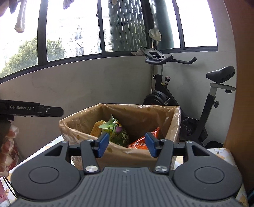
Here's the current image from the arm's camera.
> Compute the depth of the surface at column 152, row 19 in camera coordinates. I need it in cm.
153.4 cm
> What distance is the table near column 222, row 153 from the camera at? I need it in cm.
35.2 cm
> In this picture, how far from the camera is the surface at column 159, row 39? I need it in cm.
144.7 cm
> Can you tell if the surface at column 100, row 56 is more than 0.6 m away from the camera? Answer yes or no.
Yes
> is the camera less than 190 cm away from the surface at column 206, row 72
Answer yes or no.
Yes
